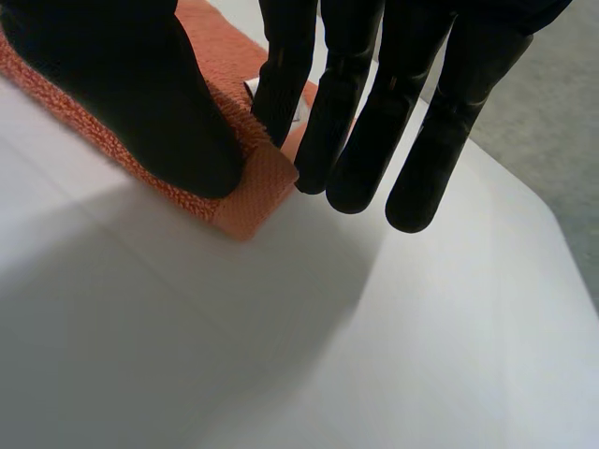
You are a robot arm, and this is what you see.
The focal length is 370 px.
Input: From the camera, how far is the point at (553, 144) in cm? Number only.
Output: 51.7
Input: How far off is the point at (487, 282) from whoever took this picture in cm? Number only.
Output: 26.1
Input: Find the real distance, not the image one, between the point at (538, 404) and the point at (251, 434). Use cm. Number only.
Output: 18.2
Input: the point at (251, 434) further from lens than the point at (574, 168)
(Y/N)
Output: N.
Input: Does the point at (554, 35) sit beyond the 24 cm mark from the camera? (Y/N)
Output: Y.
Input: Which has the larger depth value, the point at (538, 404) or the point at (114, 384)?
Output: point at (538, 404)
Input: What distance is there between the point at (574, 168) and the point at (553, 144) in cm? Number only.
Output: 4.6
